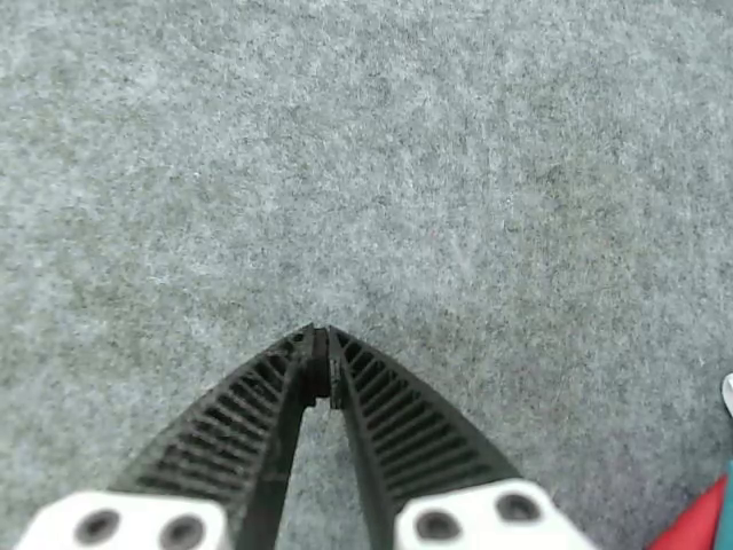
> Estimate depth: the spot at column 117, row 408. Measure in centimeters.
about 13.9 centimeters
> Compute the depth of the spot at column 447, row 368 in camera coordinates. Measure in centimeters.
about 15.3 centimeters
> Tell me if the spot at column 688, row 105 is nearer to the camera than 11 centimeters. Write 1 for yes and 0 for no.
0
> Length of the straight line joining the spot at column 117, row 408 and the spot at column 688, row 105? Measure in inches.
about 8.2 inches
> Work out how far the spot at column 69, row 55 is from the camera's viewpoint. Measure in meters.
about 0.156 meters
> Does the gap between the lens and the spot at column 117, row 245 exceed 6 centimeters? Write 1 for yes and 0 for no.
1
